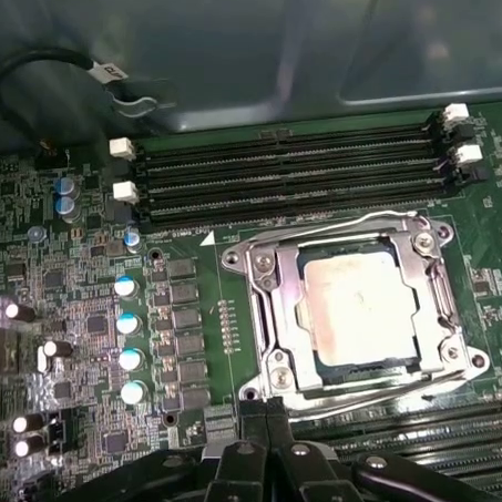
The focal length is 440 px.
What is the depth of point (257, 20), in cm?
15.0
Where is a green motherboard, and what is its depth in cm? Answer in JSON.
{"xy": [106, 298], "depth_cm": 18.1}
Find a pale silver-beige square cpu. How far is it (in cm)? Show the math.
Position in the image: (358, 306)
Opposite edges: (353, 254), (367, 363)
Apparent size = sqrt((367 - 353)^2 + (363 - 254)^2) = 110 px
Physical size ≈ 4.3 cm
Distance from the camera = focal length * physical size / apparent size = 440 * 4.3 / 110 = 17.2 cm
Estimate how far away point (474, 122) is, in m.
0.211
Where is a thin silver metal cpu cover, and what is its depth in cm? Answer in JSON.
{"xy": [267, 315], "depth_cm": 17.7}
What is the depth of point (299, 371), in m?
0.170
